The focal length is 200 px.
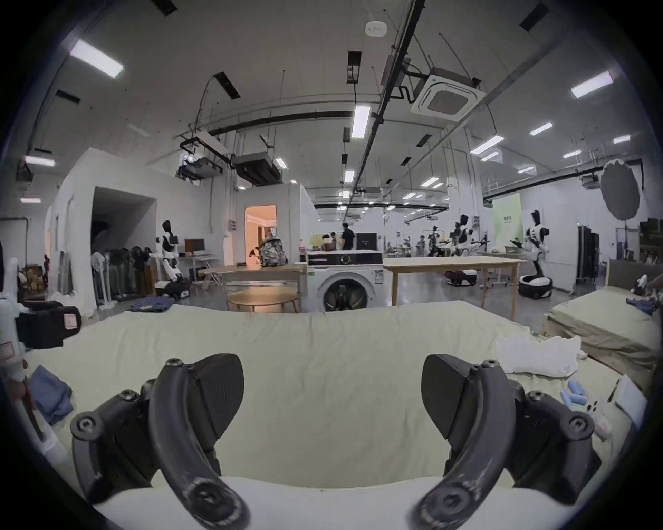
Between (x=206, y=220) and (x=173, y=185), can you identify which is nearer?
(x=173, y=185)

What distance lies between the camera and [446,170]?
6.249 meters

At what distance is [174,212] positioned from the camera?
13.660 ft

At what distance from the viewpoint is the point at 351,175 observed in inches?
270.67

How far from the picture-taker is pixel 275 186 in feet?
20.371

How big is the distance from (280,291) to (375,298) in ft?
3.269

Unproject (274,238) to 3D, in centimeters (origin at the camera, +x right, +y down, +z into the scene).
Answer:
(-51.9, -24.1, 173.2)

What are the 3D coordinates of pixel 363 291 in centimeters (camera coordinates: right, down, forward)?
(25.5, 21.0, 151.8)

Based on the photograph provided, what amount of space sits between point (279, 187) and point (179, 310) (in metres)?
6.144

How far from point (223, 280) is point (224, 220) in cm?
483.8

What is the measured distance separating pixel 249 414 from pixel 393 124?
7.646m

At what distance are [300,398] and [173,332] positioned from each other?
2.059ft

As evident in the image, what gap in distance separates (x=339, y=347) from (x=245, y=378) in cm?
30.5

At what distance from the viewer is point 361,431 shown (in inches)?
10.82

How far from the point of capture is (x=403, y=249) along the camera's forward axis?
7.269 m

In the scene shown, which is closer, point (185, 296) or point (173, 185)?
point (185, 296)

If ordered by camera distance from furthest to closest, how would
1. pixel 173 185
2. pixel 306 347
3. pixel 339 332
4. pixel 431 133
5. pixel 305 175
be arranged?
1. pixel 305 175
2. pixel 431 133
3. pixel 173 185
4. pixel 339 332
5. pixel 306 347

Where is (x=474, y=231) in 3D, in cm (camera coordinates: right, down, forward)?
(476.5, -110.7, 533.8)

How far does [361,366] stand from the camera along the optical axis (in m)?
0.486

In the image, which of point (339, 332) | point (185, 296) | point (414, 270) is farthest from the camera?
point (185, 296)

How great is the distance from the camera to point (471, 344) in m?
0.508

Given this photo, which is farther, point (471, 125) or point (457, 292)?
point (471, 125)

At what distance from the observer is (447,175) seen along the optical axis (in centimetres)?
602.0
